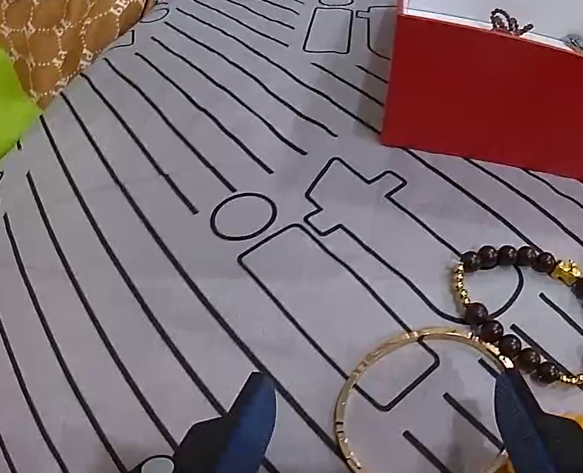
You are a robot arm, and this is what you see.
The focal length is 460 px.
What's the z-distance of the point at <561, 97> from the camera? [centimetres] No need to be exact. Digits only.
16

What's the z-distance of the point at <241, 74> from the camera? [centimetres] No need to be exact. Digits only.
25

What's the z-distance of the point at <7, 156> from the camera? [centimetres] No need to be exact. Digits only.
22

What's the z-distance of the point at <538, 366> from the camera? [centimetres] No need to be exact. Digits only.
13

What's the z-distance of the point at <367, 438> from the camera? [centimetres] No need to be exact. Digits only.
12

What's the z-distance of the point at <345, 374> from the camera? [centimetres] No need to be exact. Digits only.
14

